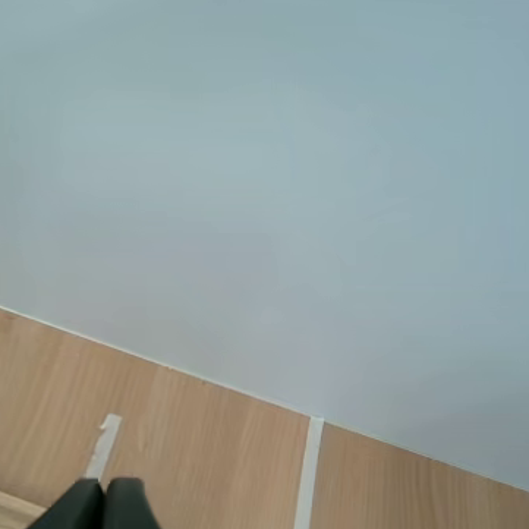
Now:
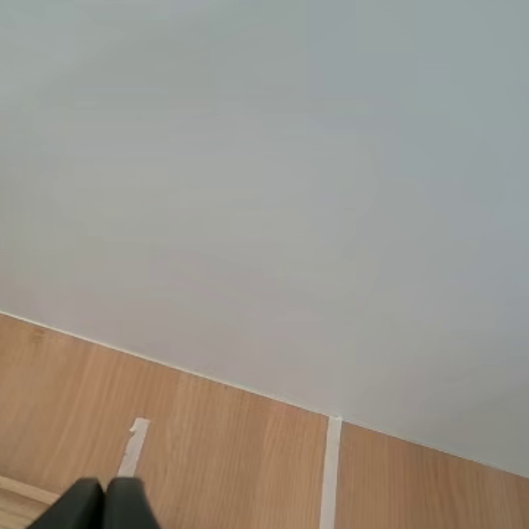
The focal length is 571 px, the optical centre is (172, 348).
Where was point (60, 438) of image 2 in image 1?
[26, 435]
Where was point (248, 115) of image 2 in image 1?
[228, 104]
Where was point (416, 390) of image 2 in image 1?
[402, 397]
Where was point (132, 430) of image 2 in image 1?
[103, 427]
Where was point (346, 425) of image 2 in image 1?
[328, 426]
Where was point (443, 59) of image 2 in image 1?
[449, 54]
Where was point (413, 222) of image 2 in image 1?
[407, 228]
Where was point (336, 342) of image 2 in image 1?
[319, 345]
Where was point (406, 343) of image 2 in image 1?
[393, 351]
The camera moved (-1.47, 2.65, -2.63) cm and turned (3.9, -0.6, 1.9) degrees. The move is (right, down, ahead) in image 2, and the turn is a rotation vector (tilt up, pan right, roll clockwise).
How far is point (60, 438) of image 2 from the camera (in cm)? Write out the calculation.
In image 1: (26, 435)
Lens distortion: small
Corrected for the turn = (26, 435) rotated by (-3.9, 0.6, -1.9) degrees = (34, 480)
Disparity in y = 480 - 438 = 42 px
Pixels from centre = 480 - 348 = 132 px
Depth = (focal length * move down - pixels from centre * move ahead) / disparity = (571 * 2.65 - 132 * (-2.63)) / 42 = (1513.15 - (-347.16)) / 42 = 1860.31 / 42 = 44.3 cm
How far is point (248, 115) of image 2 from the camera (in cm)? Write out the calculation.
In image 1: (228, 104)
Lens distortion: small
Corrected for the turn = (228, 104) rotated by (-3.9, 0.6, -1.9) degrees = (225, 147)
Disparity in y = 147 - 115 = 32 px
Pixels from centre = 147 - 348 = -201 px
Depth = (focal length * move down - pixels from centre * move ahead) / disparity = (571 * 2.65 - (-201) * (-2.63)) / 32 = (1513.15 - 528.63) / 32 = 984.52 / 32 = 30.8 cm
